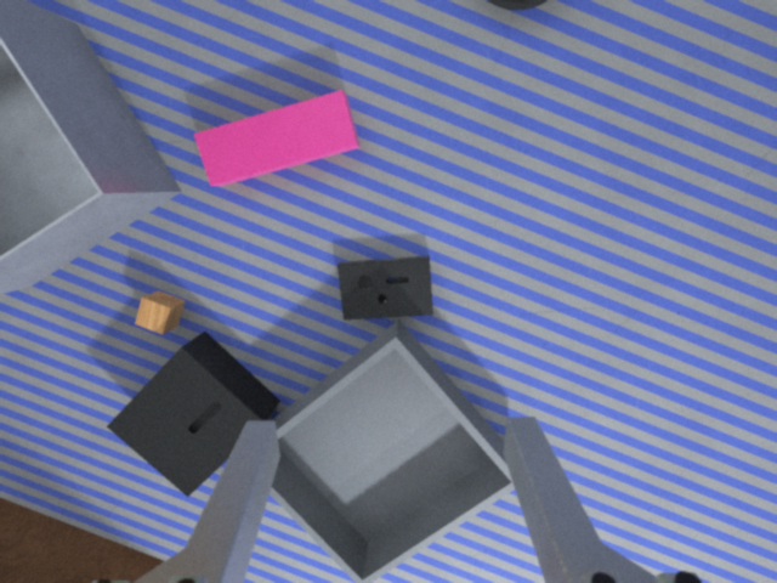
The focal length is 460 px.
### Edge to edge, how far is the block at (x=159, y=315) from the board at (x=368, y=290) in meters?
0.133

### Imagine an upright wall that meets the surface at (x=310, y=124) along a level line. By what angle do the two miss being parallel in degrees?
90

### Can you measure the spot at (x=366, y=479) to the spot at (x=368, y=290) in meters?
0.172

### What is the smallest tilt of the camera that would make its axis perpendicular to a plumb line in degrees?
76

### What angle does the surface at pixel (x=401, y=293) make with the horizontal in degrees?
0

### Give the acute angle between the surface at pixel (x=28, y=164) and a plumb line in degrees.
90

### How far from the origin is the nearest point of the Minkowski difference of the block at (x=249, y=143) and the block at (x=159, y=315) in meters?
0.101

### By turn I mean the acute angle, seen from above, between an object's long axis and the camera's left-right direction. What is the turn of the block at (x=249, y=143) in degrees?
14

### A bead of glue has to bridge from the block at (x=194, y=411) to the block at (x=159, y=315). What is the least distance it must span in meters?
0.019

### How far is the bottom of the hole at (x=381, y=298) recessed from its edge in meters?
0.007

